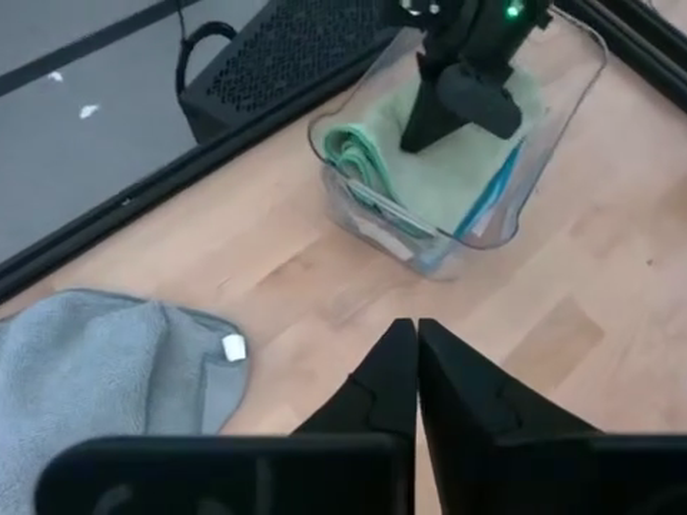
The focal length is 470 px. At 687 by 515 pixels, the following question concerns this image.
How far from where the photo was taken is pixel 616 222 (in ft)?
1.46

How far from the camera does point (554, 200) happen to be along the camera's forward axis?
0.45m

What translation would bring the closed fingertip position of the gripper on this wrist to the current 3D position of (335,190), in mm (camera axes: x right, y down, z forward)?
(-23, -73, 266)

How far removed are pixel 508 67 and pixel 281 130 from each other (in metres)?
0.22

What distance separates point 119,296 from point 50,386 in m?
0.08

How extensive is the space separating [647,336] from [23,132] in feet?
5.39

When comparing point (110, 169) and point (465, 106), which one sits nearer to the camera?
point (465, 106)

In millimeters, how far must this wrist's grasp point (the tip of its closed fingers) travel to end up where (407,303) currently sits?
299

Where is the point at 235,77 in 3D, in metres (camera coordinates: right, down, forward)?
(-0.188, -0.315, 0.825)

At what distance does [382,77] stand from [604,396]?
378mm

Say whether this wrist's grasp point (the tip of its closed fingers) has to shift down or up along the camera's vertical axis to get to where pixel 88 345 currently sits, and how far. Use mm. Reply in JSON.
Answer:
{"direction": "down", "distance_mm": 45}

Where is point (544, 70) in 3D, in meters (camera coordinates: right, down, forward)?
(0.230, -0.213, 0.513)

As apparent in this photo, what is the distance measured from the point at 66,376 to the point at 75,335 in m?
0.04

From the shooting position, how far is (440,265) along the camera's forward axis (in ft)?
1.34

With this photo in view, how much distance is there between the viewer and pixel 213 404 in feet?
1.17

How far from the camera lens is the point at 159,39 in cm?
156.5

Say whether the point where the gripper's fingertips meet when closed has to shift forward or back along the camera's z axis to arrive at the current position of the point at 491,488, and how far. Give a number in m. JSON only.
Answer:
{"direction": "back", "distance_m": 0.051}

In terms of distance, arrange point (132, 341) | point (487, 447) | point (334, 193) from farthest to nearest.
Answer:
point (334, 193) > point (132, 341) > point (487, 447)

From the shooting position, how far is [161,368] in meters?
0.36

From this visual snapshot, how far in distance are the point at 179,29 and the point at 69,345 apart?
4.979 feet

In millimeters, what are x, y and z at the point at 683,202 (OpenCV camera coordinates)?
(356, -58, 458)

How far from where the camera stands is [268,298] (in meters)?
0.40

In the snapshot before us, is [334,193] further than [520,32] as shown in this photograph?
Yes

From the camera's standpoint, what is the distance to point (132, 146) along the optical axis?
1410mm

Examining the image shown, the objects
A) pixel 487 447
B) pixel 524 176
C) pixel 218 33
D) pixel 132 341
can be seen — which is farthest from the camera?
pixel 218 33

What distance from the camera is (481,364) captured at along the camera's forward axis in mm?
79

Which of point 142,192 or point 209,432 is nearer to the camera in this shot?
point 209,432
